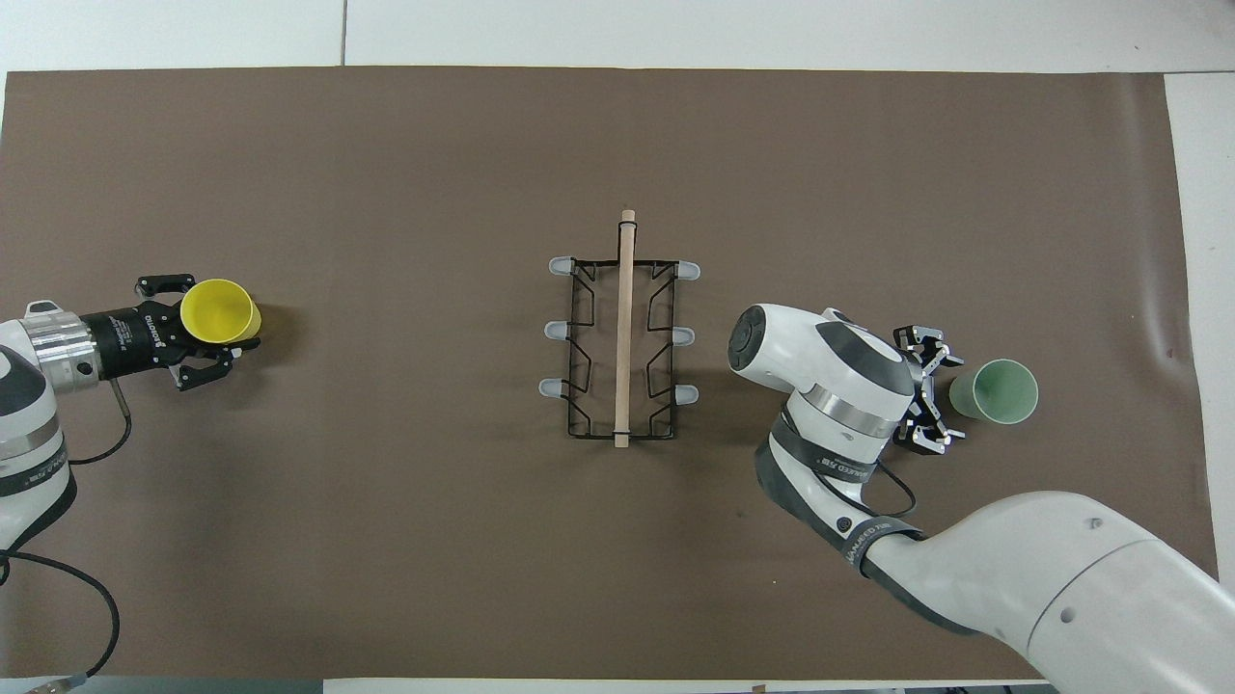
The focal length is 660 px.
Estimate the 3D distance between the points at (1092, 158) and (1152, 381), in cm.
30.3
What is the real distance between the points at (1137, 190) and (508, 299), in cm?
84.8
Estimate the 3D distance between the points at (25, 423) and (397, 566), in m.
0.403
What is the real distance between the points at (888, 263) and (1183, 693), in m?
0.617
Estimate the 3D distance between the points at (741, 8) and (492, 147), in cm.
39.6
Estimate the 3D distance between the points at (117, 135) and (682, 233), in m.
0.772
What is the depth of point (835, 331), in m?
0.620
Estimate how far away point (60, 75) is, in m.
0.915
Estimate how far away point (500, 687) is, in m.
0.812
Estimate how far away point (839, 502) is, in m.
0.586
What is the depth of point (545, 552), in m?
0.829
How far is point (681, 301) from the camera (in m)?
0.867
